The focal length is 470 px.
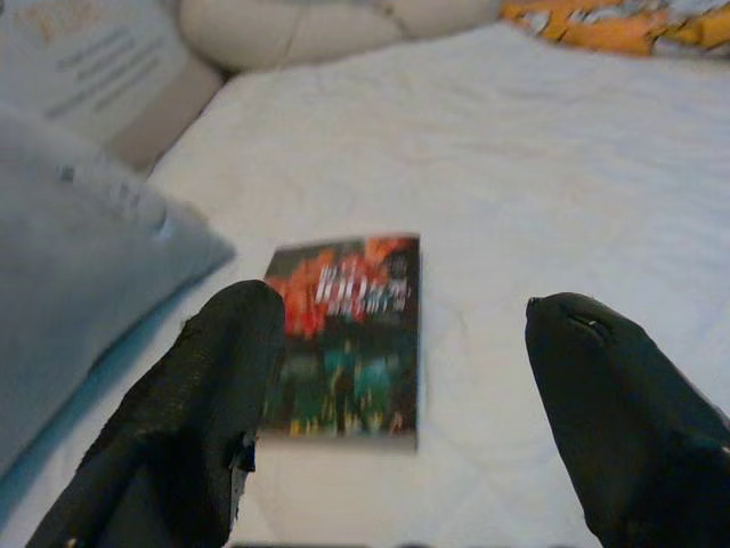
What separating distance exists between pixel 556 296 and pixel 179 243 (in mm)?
376

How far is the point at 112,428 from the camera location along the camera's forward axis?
6.1 centimetres

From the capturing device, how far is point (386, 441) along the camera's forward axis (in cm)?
28.7

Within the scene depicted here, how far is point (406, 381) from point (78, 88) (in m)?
0.60

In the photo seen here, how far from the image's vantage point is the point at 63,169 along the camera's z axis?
35.4cm

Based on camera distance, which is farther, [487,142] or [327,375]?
[487,142]

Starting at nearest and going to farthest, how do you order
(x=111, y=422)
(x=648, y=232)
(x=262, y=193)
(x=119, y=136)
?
(x=111, y=422), (x=648, y=232), (x=262, y=193), (x=119, y=136)

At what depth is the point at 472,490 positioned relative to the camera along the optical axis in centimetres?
26.1

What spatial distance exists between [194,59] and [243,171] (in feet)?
1.56

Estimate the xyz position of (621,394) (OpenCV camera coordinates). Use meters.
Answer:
(0.037, 0.017, 0.067)

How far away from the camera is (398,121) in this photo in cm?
69.8

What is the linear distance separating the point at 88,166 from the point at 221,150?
0.36 metres

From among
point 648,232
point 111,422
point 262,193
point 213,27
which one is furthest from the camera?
point 213,27

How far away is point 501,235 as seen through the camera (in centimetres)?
43.1

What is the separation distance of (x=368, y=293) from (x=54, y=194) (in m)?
0.24

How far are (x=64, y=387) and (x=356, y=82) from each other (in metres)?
0.73

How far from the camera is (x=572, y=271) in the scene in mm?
379

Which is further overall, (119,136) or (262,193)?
(119,136)

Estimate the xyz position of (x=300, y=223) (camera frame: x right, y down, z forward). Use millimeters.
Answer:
(-72, -55, 502)

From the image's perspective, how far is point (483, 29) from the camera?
1.02 metres

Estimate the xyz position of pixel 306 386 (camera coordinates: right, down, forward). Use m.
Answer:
(-0.042, 0.076, 0.318)

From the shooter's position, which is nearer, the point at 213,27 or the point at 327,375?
the point at 327,375

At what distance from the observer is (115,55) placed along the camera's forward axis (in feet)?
2.34
